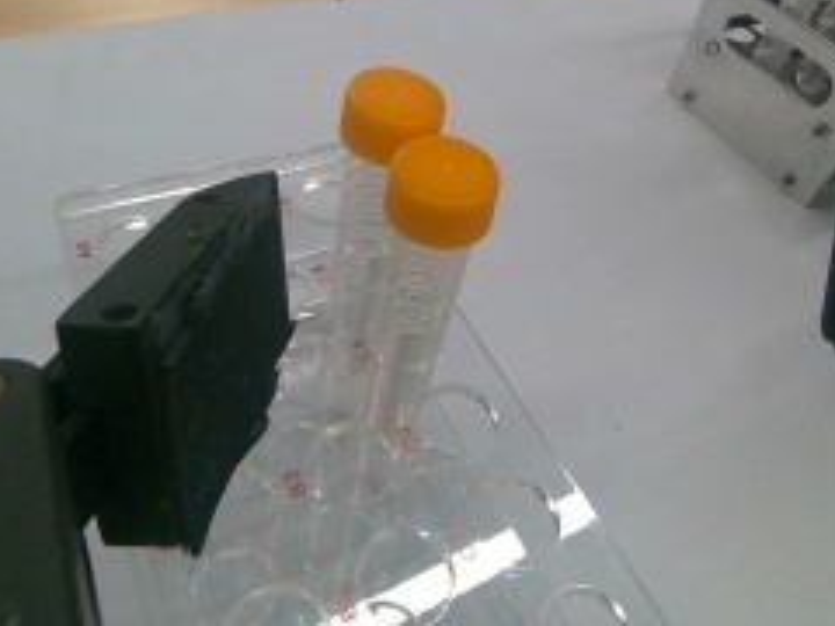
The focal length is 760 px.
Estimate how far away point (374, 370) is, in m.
0.167
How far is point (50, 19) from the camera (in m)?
0.389
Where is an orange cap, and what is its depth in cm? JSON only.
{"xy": [440, 172], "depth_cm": 13.8}
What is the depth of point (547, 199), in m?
0.329
